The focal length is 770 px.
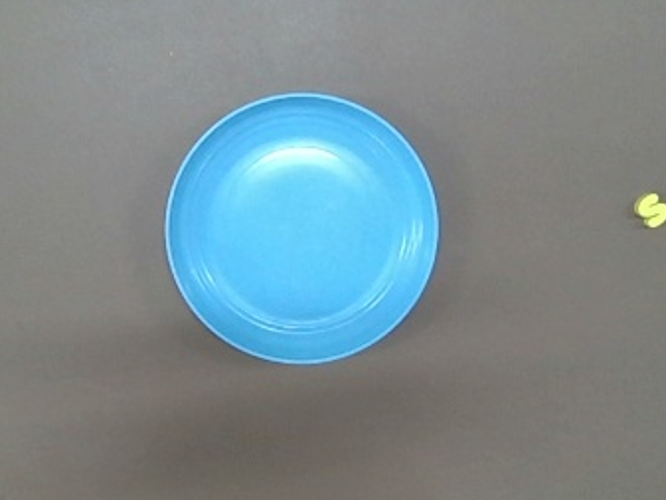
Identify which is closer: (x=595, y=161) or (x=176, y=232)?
(x=176, y=232)

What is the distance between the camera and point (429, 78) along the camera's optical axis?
574 millimetres

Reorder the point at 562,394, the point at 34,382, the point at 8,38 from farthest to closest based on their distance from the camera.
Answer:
the point at 562,394
the point at 34,382
the point at 8,38

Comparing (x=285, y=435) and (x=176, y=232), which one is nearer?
(x=176, y=232)

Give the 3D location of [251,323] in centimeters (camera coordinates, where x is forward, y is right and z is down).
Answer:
(57.1, -6.2, 5.5)

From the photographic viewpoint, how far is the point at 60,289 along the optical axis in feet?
1.865

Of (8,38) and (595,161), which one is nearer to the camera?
(8,38)

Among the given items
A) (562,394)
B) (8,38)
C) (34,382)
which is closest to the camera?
(8,38)

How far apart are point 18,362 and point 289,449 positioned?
0.221 metres

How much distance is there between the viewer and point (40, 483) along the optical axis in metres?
0.587

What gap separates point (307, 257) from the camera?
575mm

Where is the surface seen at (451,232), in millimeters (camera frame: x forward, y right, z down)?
(591, 89, -13)

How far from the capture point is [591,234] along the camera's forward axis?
0.602 meters

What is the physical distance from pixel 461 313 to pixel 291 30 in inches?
9.80

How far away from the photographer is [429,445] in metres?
0.613

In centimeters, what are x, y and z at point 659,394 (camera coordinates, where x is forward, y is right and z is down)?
(62.6, 26.0, 11.6)

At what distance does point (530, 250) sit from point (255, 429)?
0.255m

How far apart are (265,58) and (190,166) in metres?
0.097

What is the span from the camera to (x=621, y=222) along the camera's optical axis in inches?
23.75

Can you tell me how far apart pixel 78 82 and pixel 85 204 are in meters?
0.089

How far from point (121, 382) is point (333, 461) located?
178mm

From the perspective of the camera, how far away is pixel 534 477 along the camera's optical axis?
625 mm

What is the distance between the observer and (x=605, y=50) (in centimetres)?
58.4
